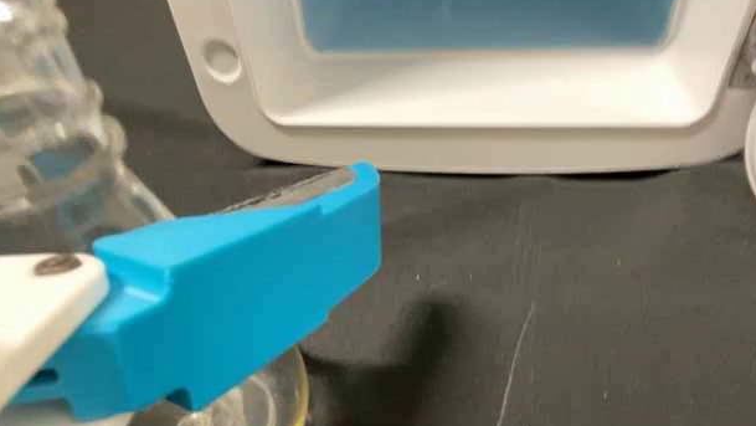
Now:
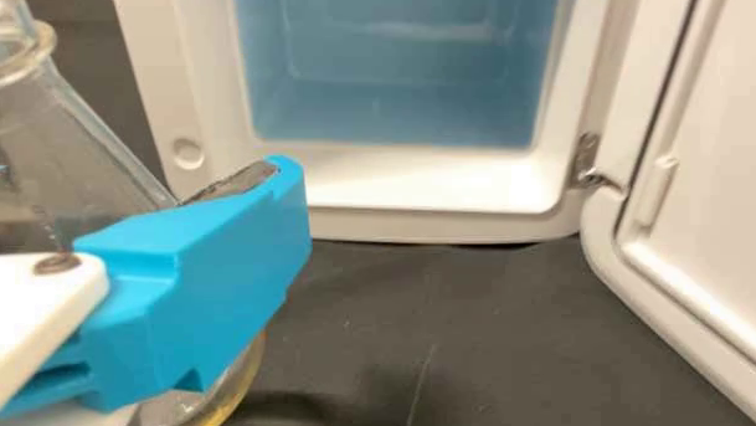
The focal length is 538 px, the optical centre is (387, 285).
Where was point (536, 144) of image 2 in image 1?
[675, 35]
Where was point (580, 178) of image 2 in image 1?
[754, 69]
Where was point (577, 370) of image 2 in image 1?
[745, 346]
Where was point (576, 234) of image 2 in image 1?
[737, 154]
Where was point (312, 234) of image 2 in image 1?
[375, 165]
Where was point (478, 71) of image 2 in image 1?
out of view
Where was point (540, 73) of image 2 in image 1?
out of view
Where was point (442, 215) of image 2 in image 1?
[544, 134]
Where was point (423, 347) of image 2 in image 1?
[519, 309]
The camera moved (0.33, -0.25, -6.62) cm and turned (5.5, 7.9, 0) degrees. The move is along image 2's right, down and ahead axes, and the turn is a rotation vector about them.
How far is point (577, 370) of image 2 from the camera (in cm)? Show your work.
In image 1: (745, 346)
Lens distortion: small
Corrected for the turn = (745, 346) rotated by (-5.5, -7.9, 0) degrees = (651, 392)
Parallax in x = 651 - 577 = 74 px
Pixels from centre = 651 - 387 = 264 px
Depth = (focal length * move right - pixels from centre * move ahead) / parallax = (538 * 0.33 - 264 * (-6.62)) / 74 = (177.54 - (-1747.68)) / 74 = 1925.22 / 74 = 26.0 cm
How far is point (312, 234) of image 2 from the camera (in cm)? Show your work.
In image 1: (375, 165)
Lens distortion: small
Corrected for the turn = (375, 165) rotated by (-5.5, -7.9, 0) degrees = (301, 217)
Parallax in y = 217 - 234 = -17 px
Pixels from centre = 217 - 285 = -68 px
Depth = (focal length * move down - pixels from centre * move ahead) / parallax = (538 * (-0.25) - (-68) * (-6.62)) / (-17) = (-134.5 - 450.16) / (-17) = -584.66 / (-17) = 34.4 cm
